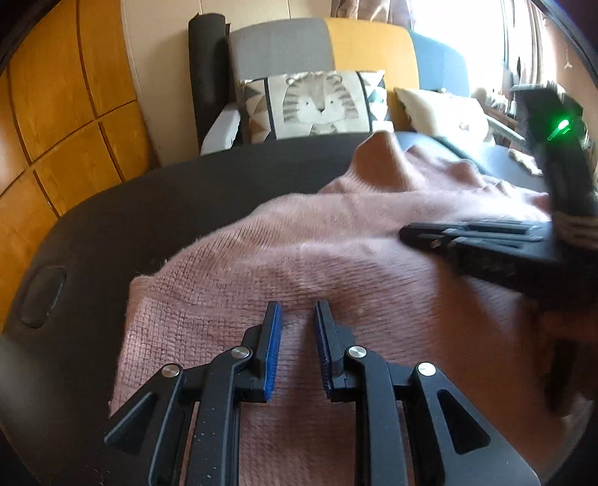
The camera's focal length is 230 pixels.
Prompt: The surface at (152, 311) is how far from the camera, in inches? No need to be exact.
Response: 5 inches

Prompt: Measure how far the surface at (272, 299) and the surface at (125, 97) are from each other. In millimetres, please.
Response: 1113 millimetres

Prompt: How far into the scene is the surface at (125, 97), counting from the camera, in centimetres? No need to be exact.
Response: 63 centimetres

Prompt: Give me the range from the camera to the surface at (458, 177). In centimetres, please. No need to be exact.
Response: 21 centimetres

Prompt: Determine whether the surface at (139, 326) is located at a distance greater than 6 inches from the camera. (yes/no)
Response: No

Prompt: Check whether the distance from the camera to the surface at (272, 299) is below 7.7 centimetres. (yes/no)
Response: No

